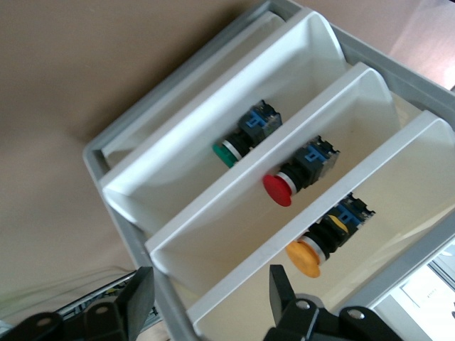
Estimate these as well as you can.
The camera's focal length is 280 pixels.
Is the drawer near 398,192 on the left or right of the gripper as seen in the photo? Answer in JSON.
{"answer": "right"}

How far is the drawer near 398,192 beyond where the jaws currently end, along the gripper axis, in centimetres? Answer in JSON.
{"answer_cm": 18.0}

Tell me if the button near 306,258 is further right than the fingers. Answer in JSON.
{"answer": true}

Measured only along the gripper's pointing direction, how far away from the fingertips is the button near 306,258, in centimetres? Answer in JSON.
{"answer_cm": 5.5}

